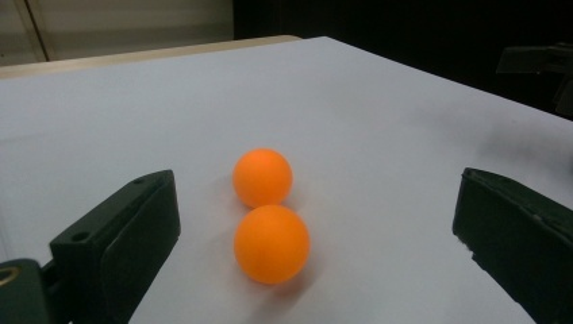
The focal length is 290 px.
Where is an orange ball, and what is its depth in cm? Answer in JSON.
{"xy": [270, 235], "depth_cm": 14.1}
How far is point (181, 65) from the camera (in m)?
0.39
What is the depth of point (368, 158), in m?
0.27
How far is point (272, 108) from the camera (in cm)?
32.7
